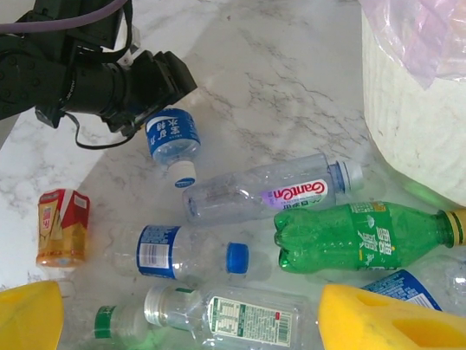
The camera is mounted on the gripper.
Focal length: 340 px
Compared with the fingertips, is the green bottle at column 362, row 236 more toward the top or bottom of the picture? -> top
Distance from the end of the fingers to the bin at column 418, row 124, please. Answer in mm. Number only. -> 211
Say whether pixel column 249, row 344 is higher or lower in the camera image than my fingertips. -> lower
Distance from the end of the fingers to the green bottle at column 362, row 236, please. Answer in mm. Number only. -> 242
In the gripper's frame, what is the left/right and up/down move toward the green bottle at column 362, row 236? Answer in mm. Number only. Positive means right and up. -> [144, -98]
